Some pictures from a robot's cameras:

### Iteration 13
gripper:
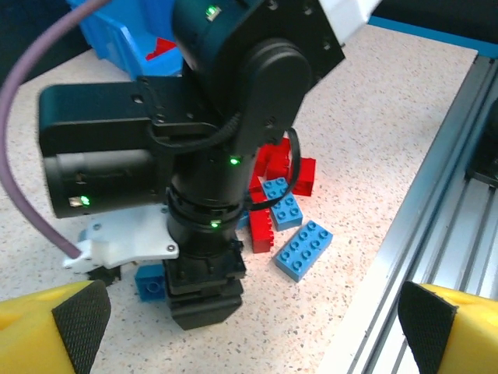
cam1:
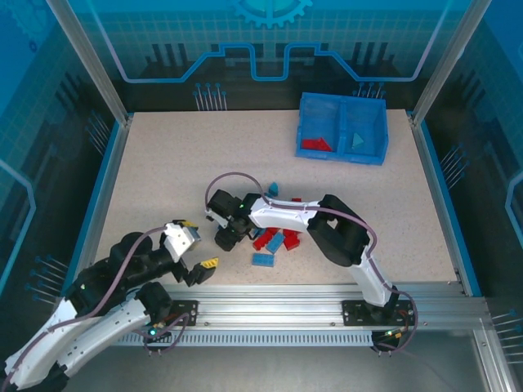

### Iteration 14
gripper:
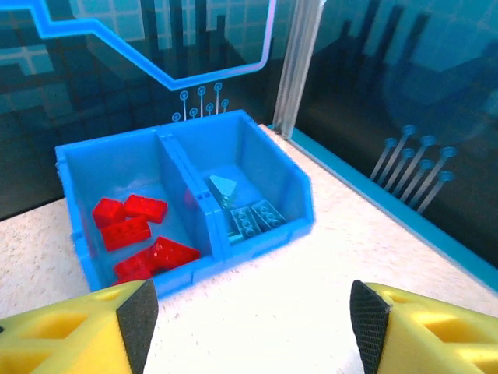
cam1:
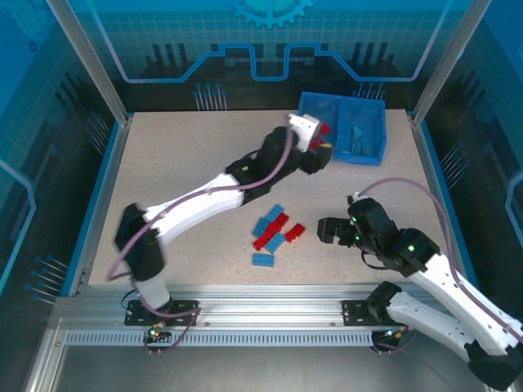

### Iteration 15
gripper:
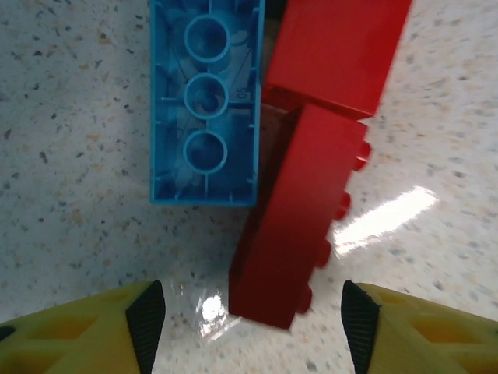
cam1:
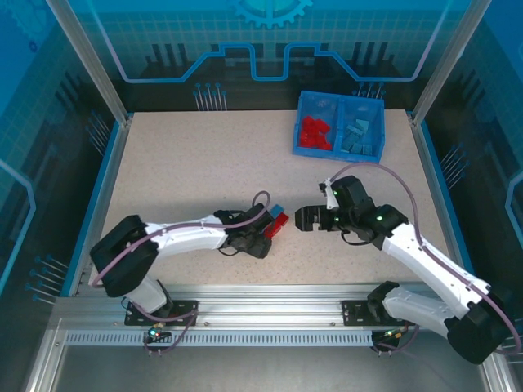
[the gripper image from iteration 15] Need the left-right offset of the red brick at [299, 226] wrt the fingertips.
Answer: Right by 1.3 centimeters
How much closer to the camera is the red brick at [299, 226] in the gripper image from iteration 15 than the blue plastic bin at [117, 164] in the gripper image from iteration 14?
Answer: 39.3 centimeters
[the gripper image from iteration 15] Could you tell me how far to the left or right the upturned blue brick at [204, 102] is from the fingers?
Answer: Left by 1.5 centimeters
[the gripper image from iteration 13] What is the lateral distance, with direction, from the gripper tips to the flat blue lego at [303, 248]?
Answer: Right by 5.5 centimeters
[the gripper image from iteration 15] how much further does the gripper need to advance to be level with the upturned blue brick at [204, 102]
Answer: About 2.7 centimeters
